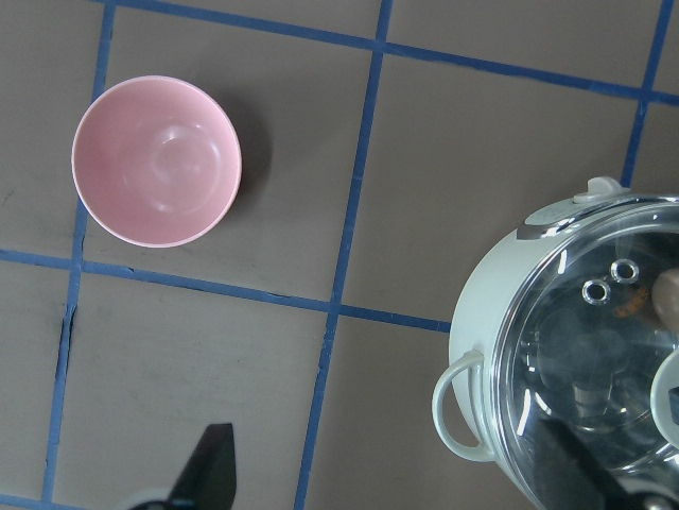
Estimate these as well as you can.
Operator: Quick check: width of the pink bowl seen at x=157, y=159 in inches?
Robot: Looks like 5.3 inches.
